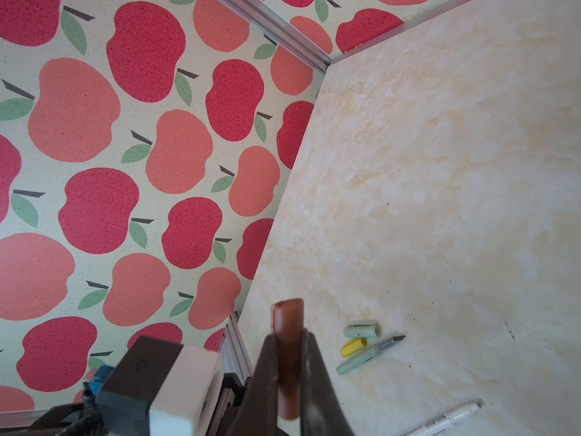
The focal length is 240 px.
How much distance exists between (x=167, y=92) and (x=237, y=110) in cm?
16.5

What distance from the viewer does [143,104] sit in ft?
1.736

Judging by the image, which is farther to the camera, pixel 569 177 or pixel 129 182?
pixel 129 182

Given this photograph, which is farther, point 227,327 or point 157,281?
point 227,327

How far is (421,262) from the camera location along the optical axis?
30.2cm

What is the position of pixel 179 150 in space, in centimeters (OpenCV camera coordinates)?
(-26.9, -15.4, 58.2)

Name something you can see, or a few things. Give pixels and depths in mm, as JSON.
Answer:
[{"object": "light green cap", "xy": [363, 329], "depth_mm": 336}]

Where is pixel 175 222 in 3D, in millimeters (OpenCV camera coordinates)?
(-292, 9, 616)

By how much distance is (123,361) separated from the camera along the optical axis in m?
0.118

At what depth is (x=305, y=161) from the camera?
1.979ft

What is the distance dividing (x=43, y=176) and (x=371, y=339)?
0.667 m

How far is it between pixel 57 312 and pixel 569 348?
83.4 centimetres

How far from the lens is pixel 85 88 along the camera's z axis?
47.9 centimetres

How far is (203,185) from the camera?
0.625 meters

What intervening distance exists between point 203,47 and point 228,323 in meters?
0.696

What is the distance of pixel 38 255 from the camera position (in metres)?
0.514

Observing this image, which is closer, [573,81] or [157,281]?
[573,81]

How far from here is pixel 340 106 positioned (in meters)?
0.533
